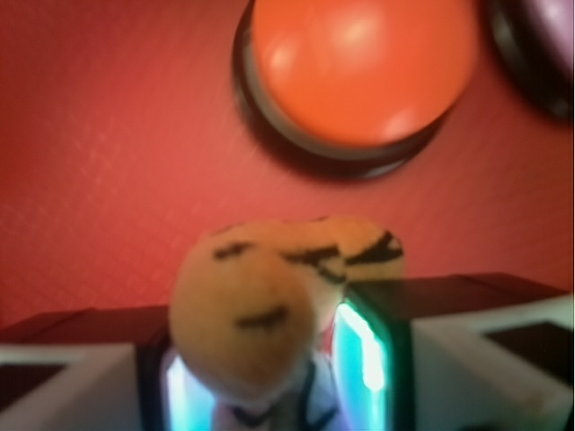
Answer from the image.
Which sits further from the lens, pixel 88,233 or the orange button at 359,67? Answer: pixel 88,233
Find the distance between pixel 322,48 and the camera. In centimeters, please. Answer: around 9.3 centimetres
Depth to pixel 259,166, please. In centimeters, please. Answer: around 12.9 centimetres
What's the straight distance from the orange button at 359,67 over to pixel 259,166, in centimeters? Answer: around 5.5 centimetres
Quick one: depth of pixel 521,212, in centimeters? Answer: around 12.9 centimetres
